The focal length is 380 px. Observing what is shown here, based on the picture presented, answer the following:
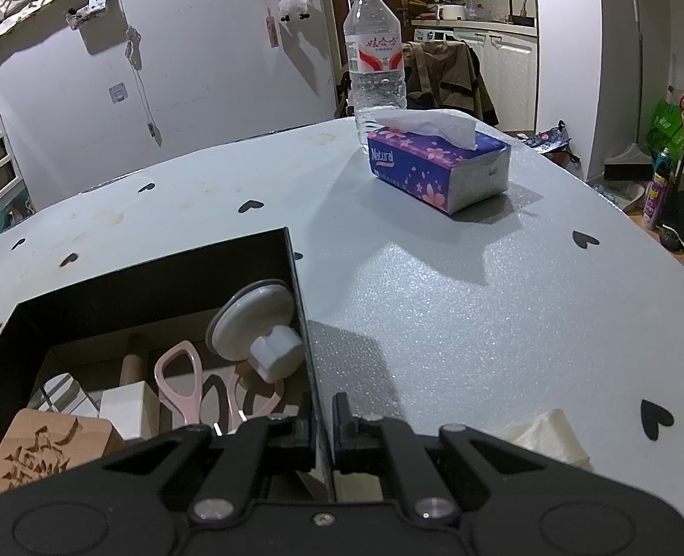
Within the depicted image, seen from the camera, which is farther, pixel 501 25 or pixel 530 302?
pixel 501 25

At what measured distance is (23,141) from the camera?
87.1 centimetres

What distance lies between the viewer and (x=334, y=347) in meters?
0.217

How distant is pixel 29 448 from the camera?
0.399 ft

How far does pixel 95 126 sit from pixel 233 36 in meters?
0.516

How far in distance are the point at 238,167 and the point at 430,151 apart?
0.275 m

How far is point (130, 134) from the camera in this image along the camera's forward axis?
3.266 feet

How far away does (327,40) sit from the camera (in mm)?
967

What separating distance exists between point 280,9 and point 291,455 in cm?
114.6

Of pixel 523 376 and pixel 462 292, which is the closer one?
pixel 523 376

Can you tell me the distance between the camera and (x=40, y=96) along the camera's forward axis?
0.811 metres

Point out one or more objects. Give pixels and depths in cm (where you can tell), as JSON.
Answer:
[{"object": "white suction holder", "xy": [253, 335], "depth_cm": 18.5}, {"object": "water bottle", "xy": [375, 57]}, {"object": "purple tissue pack", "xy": [439, 159], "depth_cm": 29.3}, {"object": "carved wooden block", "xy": [50, 457], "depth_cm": 11.9}, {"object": "crumpled tissue", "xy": [546, 436], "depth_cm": 14.6}, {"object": "black box", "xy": [157, 280], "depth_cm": 19.9}]

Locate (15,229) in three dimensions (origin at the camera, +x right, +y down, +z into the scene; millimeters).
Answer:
(-600, -106, 500)

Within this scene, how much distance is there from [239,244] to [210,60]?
3.344 ft

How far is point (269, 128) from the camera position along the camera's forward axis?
1.096m

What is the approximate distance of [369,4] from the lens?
0.345 metres

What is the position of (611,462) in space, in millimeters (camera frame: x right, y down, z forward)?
(135, 87, 134)

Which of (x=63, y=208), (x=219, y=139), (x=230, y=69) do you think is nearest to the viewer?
(x=63, y=208)
